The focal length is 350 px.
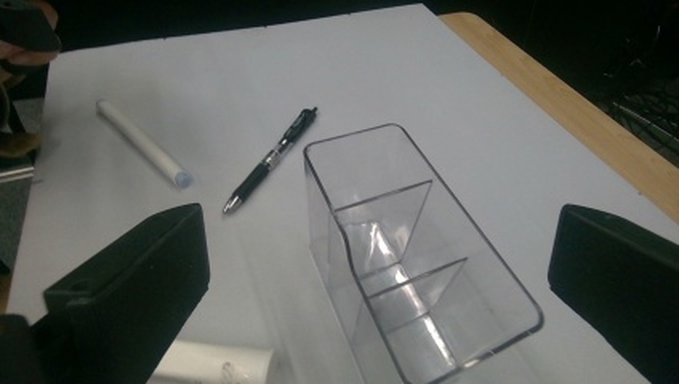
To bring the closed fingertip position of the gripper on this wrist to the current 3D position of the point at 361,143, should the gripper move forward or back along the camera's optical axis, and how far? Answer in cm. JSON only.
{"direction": "forward", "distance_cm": 9.0}

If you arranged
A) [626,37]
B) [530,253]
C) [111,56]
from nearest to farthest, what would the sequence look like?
[530,253]
[111,56]
[626,37]

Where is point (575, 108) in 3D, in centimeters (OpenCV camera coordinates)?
(28.9, -10.3, 42.3)

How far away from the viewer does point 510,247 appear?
0.277 metres

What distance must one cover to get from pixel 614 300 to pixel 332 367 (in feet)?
0.585

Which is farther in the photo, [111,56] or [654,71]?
[654,71]

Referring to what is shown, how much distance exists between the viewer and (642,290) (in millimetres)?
66

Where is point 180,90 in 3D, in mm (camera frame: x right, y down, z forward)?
(-172, -110, 374)

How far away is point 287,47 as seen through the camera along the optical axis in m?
0.441

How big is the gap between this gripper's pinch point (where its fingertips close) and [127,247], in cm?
6.8

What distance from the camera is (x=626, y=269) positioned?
0.226ft

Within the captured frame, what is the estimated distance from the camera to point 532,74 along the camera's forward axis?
0.465 meters

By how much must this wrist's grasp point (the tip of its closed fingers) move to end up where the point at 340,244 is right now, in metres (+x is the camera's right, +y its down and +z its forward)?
(-0.008, 0.018, 0.055)

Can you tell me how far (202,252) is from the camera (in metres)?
0.081

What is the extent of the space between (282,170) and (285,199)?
33 millimetres

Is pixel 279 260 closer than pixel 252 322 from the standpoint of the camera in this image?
No

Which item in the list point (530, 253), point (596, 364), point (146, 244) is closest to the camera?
point (146, 244)

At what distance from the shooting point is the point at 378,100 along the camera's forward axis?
0.385m

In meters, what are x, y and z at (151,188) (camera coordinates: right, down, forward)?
(-0.159, -0.003, 0.293)

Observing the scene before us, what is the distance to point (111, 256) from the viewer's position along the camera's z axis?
0.062 metres

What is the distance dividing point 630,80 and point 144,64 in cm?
197.5

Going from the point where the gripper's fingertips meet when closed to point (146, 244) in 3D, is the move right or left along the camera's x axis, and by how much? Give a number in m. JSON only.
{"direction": "left", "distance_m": 0.045}

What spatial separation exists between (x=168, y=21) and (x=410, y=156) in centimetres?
43.8

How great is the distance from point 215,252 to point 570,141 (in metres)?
0.362

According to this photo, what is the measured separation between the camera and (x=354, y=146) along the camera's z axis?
0.663 ft

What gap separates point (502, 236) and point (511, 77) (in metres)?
0.268

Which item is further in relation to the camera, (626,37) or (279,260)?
(626,37)
